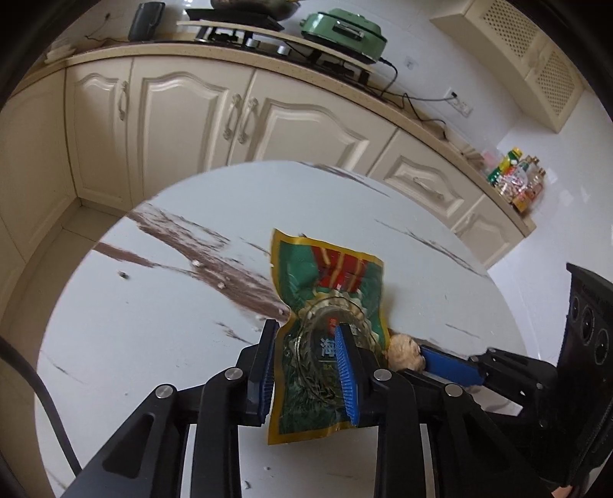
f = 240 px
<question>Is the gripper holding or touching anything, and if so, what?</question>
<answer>The gripper's fingers are at a shiny green packet with gold edges, though it's hard to tell whether they have gripped it.</answer>
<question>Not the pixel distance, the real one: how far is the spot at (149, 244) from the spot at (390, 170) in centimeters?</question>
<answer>70.2 cm</answer>
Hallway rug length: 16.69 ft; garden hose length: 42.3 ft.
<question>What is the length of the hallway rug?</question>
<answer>The hallway rug is 16.69 ft long.</answer>
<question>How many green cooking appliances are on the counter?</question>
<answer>One</answer>
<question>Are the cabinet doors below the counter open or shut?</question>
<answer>Shut</answer>
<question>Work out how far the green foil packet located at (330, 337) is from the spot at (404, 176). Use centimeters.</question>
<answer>70.6 cm</answer>
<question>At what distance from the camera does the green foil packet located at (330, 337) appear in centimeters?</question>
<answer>12.3 cm</answer>
